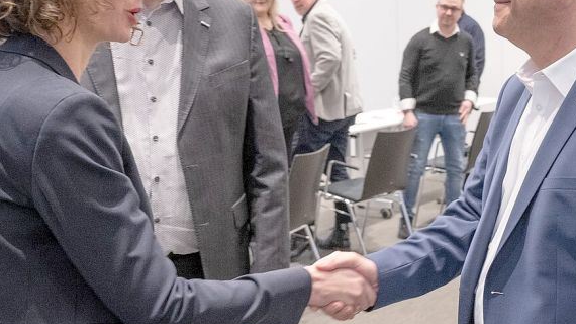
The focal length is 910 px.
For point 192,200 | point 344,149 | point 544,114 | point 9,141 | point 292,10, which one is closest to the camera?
point 9,141

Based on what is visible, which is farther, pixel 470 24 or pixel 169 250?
pixel 470 24

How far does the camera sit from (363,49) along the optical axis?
10471mm

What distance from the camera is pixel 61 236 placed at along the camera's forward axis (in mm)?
1273

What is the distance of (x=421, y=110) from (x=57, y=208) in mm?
5606

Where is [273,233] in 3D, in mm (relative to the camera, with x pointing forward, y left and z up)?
(2170, 34, -170)

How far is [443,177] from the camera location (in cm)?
884

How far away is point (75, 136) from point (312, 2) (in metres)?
5.35

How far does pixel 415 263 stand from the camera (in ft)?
6.15

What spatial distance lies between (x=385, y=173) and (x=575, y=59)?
4.17 meters

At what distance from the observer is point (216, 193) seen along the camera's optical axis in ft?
6.78

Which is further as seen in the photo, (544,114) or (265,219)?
(265,219)

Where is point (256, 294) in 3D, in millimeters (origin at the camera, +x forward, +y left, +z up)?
(1488, 51, -215)

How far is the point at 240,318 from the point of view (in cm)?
147

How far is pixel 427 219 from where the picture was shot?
700 centimetres

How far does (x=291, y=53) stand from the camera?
18.6 ft

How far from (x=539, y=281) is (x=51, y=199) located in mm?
782

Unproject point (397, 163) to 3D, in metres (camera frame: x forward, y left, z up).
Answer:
(5.80, -0.71, -0.01)

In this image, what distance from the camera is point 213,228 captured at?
6.75 feet

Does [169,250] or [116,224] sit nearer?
[116,224]

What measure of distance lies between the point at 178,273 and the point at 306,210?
3114 millimetres

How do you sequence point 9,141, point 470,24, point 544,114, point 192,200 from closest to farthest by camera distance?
point 9,141, point 544,114, point 192,200, point 470,24

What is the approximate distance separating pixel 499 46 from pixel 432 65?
3.11m
